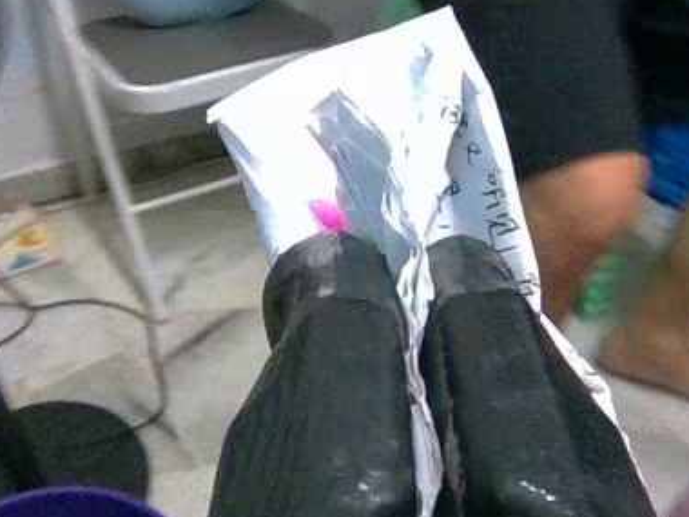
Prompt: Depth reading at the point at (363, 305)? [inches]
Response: 3.0

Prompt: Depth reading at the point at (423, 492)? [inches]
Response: 2.8

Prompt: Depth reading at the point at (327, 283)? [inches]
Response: 3.2

